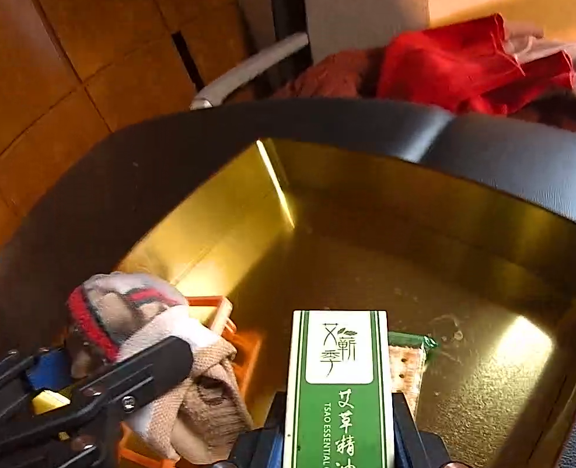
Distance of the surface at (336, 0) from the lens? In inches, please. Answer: Roughly 34 inches.
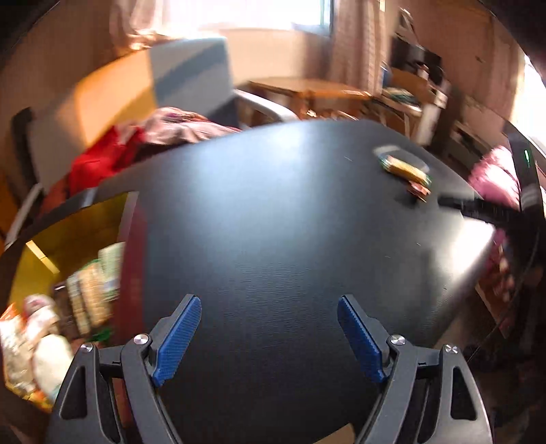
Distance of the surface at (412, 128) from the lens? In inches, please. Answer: Roughly 54 inches.
